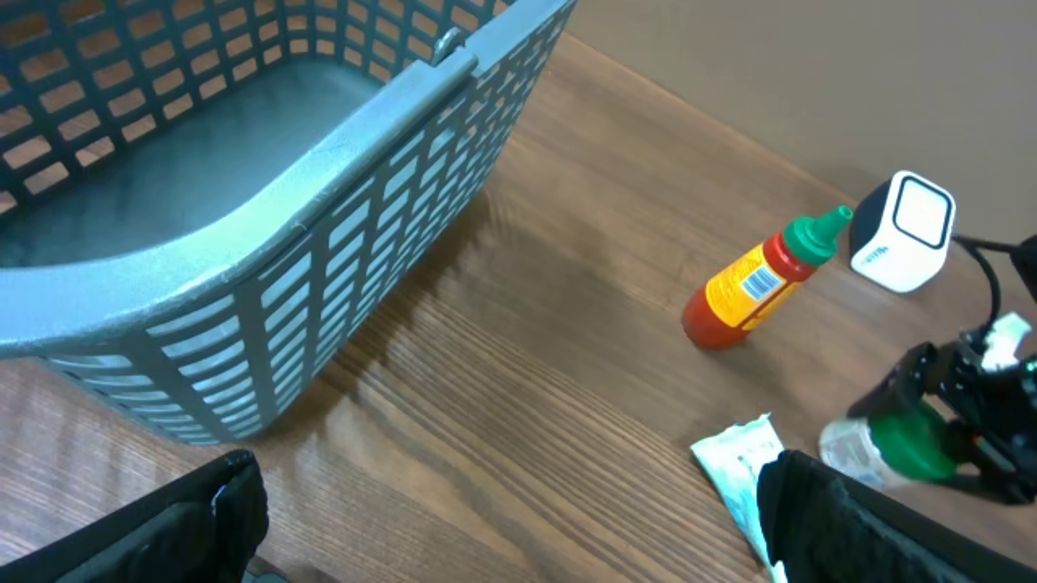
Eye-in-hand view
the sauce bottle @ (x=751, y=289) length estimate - 0.18 metres
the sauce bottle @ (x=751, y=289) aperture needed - 0.05 metres
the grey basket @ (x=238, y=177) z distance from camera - 0.43 metres
